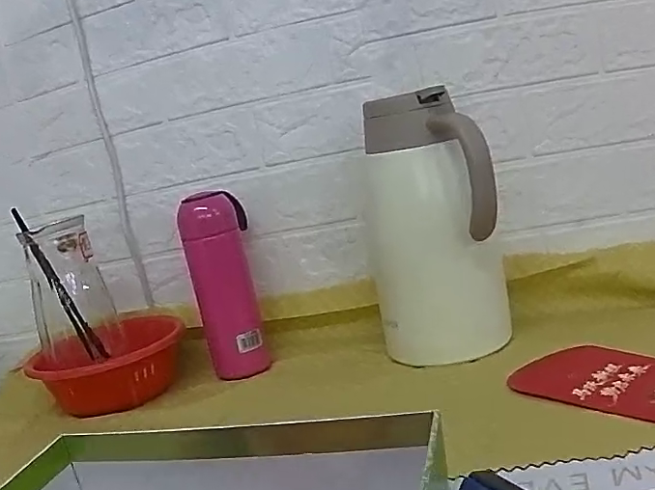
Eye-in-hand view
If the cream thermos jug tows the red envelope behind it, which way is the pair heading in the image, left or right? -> Left
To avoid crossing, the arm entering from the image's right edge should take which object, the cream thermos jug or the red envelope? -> The red envelope
